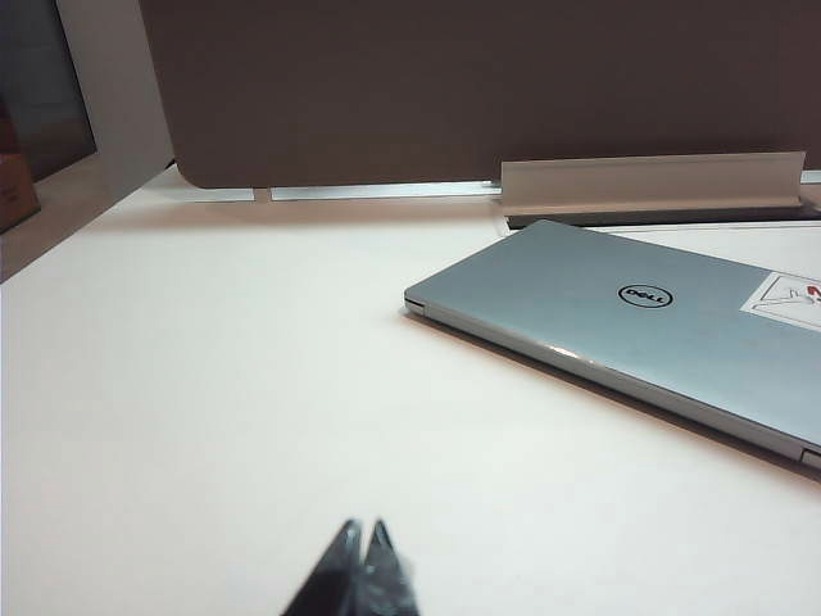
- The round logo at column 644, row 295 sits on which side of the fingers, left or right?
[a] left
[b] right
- [b]
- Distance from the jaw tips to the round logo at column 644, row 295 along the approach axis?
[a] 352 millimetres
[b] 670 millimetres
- [a]
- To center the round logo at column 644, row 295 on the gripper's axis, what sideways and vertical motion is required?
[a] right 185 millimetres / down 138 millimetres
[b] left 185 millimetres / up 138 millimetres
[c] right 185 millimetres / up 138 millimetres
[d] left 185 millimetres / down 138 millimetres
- [a]
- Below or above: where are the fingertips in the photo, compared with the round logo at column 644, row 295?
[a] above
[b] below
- [b]
